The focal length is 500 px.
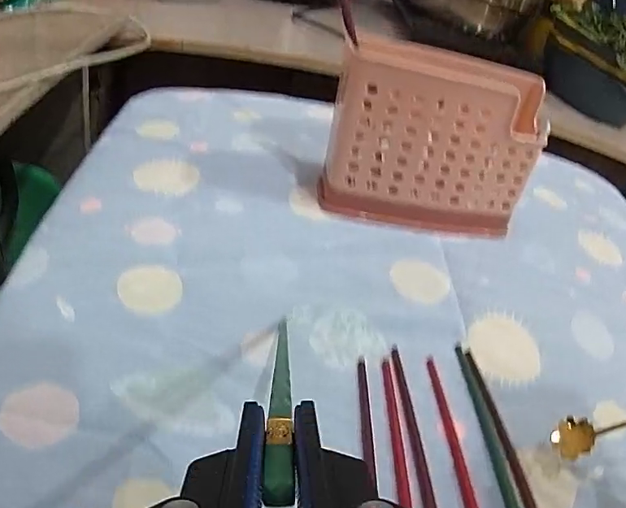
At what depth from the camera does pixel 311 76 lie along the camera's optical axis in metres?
0.673

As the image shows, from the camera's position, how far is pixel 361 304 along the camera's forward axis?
0.356m

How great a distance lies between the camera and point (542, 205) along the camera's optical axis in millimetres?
535

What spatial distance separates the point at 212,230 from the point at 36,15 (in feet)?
1.595

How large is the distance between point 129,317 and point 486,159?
0.313 meters

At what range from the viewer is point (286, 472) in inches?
4.21

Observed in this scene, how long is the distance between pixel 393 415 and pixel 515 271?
207 mm

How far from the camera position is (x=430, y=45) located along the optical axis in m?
0.839

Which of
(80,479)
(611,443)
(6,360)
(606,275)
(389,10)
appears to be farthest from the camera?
(389,10)

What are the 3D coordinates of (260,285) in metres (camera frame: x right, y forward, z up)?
(-0.037, 0.352, -0.022)

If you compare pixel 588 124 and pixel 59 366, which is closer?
pixel 59 366

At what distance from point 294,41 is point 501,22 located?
409 mm

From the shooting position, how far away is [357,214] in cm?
43.9

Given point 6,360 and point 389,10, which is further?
point 389,10

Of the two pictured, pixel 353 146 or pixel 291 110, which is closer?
pixel 353 146

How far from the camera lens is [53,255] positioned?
334 mm

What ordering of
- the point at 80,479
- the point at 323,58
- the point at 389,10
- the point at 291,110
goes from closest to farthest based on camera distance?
the point at 80,479, the point at 291,110, the point at 323,58, the point at 389,10

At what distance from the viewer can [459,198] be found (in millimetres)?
430

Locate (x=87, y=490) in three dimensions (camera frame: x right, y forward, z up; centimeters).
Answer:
(-11.4, 21.5, -12.0)

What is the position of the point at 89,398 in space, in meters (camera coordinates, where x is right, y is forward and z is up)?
(-0.127, 0.256, -0.082)

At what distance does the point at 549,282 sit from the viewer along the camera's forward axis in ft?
1.379

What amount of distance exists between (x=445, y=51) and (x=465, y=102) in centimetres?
55.2

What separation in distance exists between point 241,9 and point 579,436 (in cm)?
81.2
